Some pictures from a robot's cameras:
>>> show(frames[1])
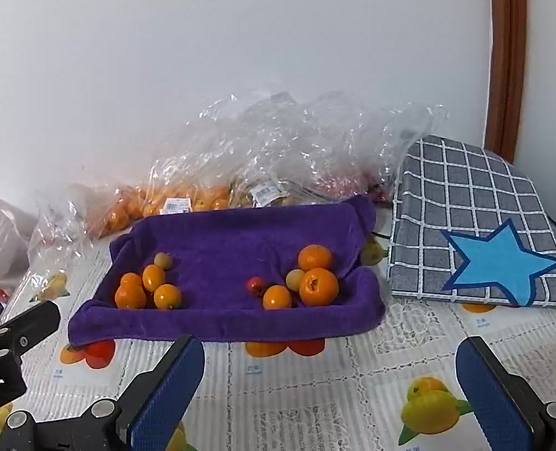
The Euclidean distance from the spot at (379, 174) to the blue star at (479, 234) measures 17 cm.
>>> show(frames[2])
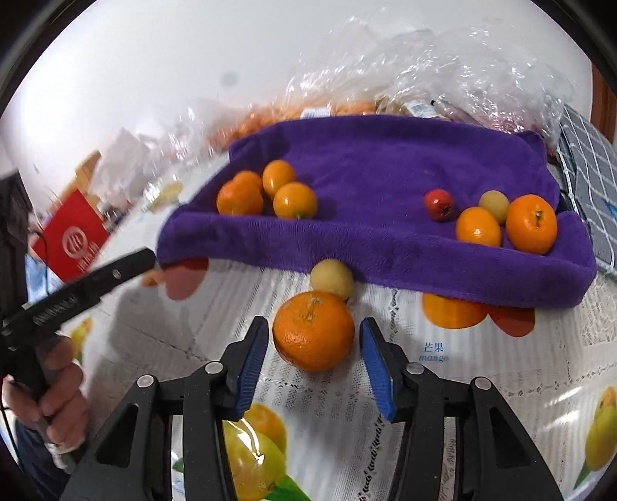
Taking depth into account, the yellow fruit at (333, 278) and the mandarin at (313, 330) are 4 cm apart.
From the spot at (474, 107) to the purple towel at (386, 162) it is 18 cm.
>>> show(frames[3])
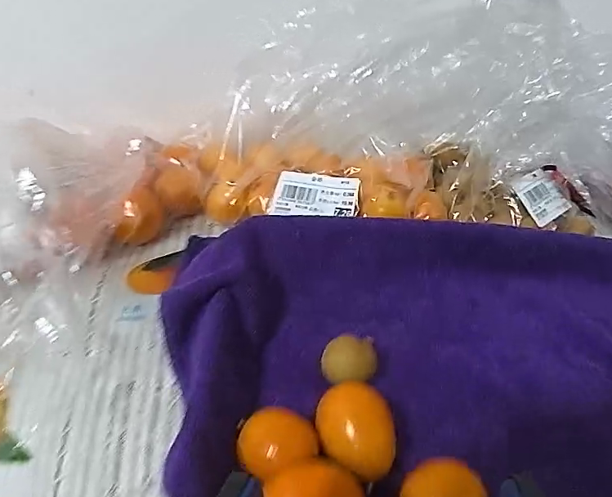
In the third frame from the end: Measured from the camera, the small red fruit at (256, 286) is 38 cm away.
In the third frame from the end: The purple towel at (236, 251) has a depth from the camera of 48 cm.
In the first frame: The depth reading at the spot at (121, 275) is 43 cm.
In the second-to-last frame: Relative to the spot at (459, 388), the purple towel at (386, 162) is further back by 16 cm.
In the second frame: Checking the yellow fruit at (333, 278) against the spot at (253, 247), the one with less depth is the yellow fruit at (333, 278).
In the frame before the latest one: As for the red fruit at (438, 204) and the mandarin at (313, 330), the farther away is the red fruit.
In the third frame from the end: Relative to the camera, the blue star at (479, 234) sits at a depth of 40 cm.
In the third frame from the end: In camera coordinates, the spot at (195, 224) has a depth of 52 cm.
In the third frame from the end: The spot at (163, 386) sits 8 cm from the camera.
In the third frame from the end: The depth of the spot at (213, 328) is 34 cm.
